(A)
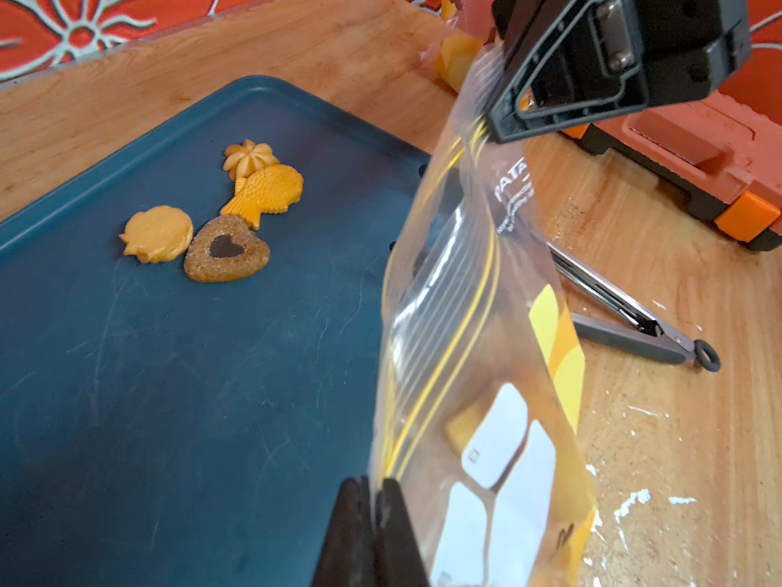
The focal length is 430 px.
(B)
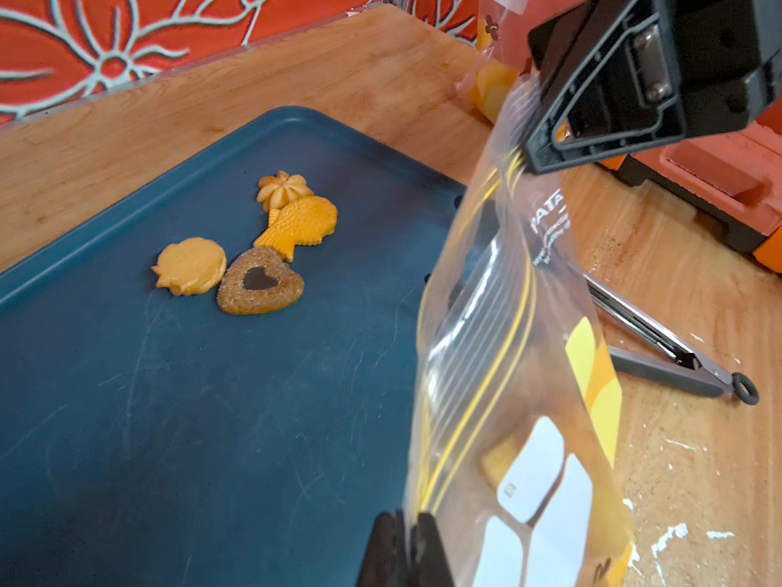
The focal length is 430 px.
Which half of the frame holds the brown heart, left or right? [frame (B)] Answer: left
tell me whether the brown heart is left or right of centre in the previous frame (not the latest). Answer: left
